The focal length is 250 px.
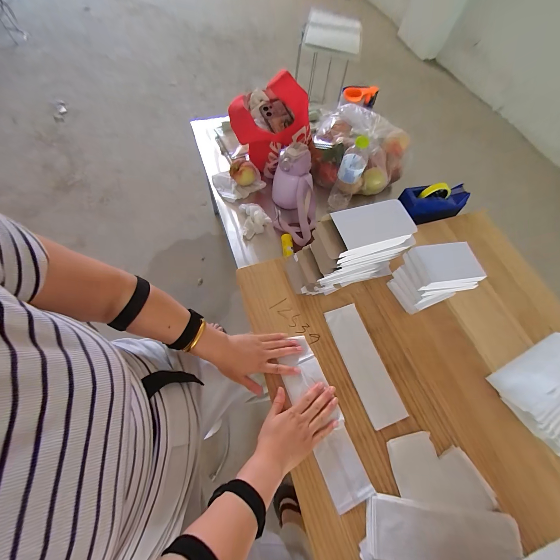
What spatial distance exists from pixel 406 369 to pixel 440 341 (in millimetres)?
107

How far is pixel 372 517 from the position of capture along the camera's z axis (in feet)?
1.417

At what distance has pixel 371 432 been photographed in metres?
0.489

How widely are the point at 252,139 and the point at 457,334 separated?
808 millimetres

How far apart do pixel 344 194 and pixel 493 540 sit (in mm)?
816

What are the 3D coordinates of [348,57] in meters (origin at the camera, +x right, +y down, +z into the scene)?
(0.406, -1.329, 1.519)

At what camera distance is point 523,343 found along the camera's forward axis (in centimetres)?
63.9

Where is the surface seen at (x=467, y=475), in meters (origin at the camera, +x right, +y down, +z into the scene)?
(0.342, 0.357, 0.466)

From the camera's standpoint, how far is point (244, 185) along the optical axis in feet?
2.741

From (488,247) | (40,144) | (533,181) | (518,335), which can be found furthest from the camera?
(40,144)

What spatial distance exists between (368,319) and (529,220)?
1.041m

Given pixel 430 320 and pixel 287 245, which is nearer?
pixel 430 320

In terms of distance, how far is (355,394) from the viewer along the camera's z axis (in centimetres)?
51.9

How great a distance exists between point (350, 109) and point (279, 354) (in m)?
0.789

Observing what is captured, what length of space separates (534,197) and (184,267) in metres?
1.600

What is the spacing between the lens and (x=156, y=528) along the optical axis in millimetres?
318

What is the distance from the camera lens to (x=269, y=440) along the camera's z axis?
438mm

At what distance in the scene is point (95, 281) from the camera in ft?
1.021

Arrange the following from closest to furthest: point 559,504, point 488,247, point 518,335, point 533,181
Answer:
point 559,504 < point 518,335 < point 488,247 < point 533,181

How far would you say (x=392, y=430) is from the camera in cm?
49.7

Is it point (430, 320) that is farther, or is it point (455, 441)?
point (430, 320)

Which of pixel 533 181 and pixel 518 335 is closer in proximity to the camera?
pixel 518 335

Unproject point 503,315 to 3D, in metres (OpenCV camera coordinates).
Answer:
(0.587, 0.093, 0.668)
